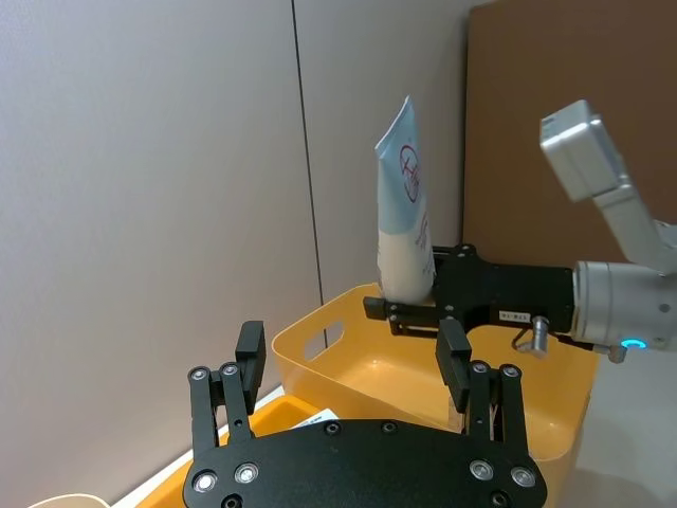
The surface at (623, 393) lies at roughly 51 centimeters from the camera.
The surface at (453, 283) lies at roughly 32 centimeters from the camera.
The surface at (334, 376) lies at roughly 55 centimeters from the camera.
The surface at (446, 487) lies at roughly 12 centimeters from the camera.
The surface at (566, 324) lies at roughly 28 centimeters from the camera.
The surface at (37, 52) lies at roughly 31 centimeters from the camera.
